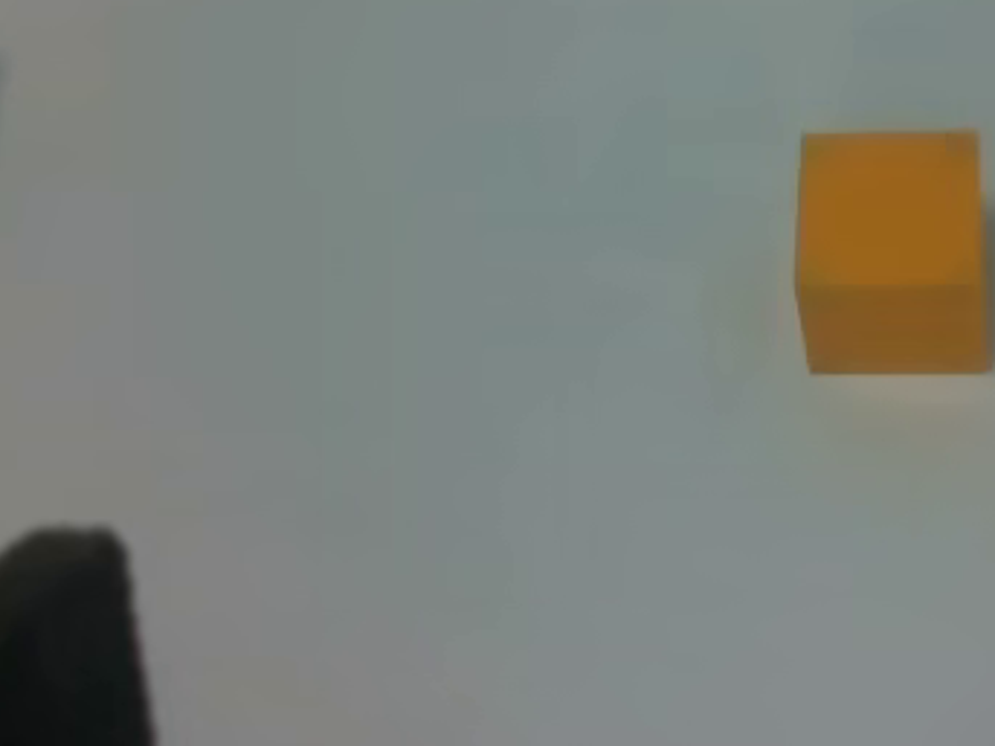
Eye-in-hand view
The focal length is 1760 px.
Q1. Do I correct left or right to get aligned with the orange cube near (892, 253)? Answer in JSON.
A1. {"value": "right"}

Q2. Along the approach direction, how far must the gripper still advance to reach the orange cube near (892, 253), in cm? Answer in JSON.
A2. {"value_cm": 24.1}

